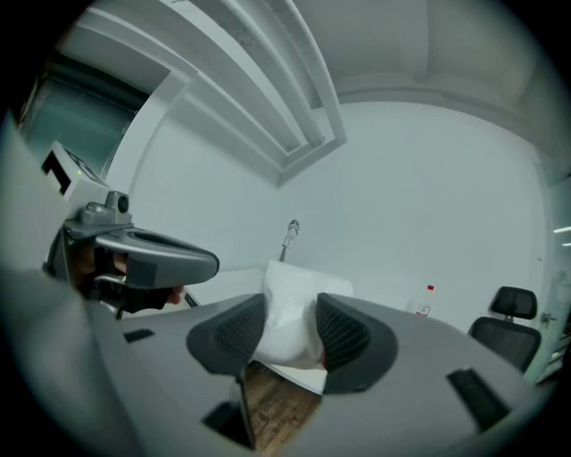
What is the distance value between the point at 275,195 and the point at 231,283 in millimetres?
768

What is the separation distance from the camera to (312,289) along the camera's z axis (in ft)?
0.382

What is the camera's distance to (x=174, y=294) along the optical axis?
0.108 m

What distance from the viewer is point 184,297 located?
45.8 centimetres

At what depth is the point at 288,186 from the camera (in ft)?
3.598

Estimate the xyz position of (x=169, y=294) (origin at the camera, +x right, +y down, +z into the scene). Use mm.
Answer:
(-125, 71, 107)

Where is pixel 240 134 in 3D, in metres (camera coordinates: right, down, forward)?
(-0.317, -0.622, 0.767)

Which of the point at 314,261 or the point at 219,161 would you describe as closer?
the point at 219,161

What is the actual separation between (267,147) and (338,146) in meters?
0.562

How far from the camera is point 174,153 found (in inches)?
19.29

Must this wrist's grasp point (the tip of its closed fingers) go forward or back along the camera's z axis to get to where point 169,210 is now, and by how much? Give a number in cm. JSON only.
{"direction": "forward", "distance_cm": 41.6}

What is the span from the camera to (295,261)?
945 mm

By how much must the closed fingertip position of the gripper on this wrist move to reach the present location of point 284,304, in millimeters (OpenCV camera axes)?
(4, 14, 1)

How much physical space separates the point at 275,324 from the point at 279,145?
50.12 inches

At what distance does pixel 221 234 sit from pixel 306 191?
0.671 m

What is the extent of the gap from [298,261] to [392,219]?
0.663m

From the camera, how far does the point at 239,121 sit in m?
0.739

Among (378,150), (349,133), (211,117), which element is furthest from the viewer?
(349,133)

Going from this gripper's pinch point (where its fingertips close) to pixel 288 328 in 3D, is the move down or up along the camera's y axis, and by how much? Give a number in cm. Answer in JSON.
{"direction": "down", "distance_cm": 3.3}

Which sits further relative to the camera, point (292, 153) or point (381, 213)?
point (292, 153)

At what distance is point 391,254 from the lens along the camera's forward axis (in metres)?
0.646

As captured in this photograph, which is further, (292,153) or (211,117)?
(292,153)

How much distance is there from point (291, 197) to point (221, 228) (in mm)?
574

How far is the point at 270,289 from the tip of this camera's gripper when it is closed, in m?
0.012

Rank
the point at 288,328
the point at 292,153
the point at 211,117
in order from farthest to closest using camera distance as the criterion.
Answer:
the point at 292,153 → the point at 211,117 → the point at 288,328

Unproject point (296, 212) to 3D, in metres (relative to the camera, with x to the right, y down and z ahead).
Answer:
(0.066, -0.111, 1.013)

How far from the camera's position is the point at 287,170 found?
3.724 ft
